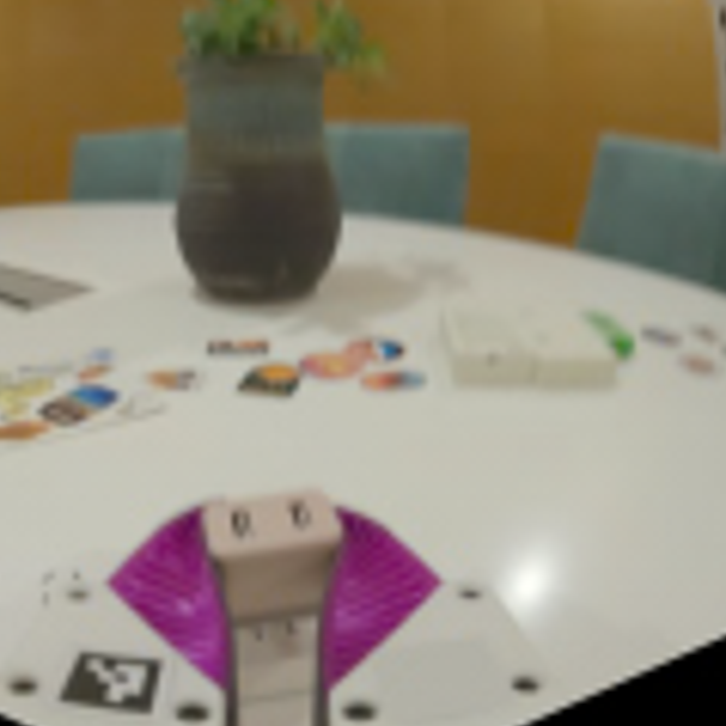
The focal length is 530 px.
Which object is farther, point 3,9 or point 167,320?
point 3,9

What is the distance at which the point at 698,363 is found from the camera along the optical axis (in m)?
0.478

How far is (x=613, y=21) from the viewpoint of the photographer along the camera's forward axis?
1.833m

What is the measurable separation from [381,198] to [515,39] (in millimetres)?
1370

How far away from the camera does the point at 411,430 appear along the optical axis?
381 mm

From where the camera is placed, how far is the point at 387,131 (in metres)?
1.418

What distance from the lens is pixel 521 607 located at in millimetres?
232

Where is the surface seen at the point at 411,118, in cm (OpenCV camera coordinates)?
(27.4, -119.1, 245.1)

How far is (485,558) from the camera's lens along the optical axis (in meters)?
0.265

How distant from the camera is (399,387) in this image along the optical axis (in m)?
0.439

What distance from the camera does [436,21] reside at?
2.203 metres

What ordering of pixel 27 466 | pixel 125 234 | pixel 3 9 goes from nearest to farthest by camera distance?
pixel 27 466
pixel 125 234
pixel 3 9

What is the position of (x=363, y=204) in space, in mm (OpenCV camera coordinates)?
(7, -452, 1491)

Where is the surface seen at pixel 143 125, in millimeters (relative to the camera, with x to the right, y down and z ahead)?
(-1259, -1384, 2710)

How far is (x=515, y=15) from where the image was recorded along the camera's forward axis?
6.678ft

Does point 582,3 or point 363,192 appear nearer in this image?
point 363,192

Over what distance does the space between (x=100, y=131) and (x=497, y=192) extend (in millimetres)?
2297

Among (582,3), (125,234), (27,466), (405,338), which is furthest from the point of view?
(582,3)

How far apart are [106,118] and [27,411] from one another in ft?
9.885

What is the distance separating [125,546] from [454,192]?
129.6 centimetres

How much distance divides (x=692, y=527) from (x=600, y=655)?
119mm

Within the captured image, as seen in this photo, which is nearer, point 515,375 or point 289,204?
point 515,375

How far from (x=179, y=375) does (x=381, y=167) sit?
3.836 feet
